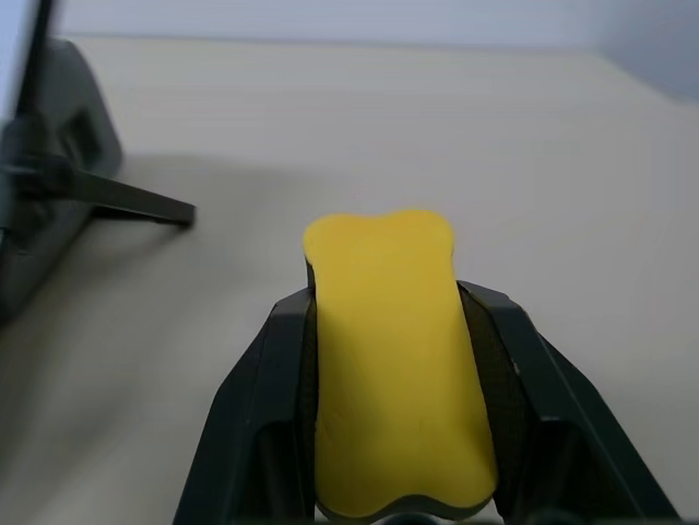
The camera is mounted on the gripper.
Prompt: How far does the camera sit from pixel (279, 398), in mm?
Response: About 63mm.

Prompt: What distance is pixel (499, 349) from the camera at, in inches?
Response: Roughly 2.8in.

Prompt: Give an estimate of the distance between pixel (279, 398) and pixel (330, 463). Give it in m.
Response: It's about 0.018m.

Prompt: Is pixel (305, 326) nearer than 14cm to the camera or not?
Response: yep

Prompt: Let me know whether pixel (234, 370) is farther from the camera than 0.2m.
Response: nope

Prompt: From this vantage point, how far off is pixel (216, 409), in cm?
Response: Roughly 6.3cm from the viewpoint.

